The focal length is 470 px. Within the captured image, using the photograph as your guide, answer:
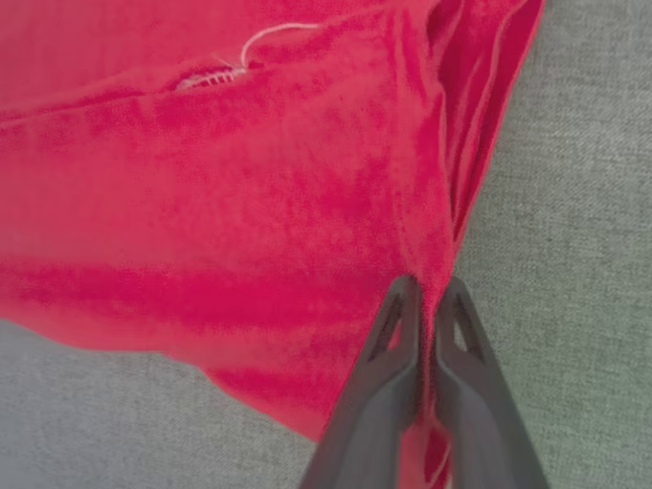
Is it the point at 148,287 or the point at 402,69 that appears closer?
the point at 402,69

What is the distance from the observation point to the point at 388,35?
0.385ft

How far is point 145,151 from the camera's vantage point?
15.3 centimetres

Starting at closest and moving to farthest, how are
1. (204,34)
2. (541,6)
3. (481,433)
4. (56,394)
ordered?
(481,433) → (541,6) → (204,34) → (56,394)

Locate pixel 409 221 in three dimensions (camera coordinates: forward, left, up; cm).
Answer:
(11.6, -2.1, 0.5)

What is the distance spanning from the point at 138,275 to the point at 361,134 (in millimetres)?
83

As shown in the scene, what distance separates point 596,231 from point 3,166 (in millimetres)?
185

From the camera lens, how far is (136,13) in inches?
6.02

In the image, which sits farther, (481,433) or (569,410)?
(569,410)

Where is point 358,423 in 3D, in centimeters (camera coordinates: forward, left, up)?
(6.6, -0.5, -2.4)

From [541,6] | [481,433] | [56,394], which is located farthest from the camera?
[56,394]

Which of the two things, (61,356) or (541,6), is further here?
(61,356)

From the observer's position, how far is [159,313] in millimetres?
156

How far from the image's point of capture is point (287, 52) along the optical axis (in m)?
0.13

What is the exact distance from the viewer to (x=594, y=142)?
10.8cm

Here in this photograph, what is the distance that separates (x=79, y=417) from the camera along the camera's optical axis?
0.621ft

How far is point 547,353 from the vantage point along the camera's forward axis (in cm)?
11.8

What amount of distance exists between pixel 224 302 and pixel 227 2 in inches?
3.44

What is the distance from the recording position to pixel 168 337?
15.5 cm

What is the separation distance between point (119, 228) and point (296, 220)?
5.8cm

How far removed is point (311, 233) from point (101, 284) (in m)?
0.07

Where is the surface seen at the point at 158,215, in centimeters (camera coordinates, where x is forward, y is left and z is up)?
(15.0, 4.8, 0.9)

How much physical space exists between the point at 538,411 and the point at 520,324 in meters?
0.02
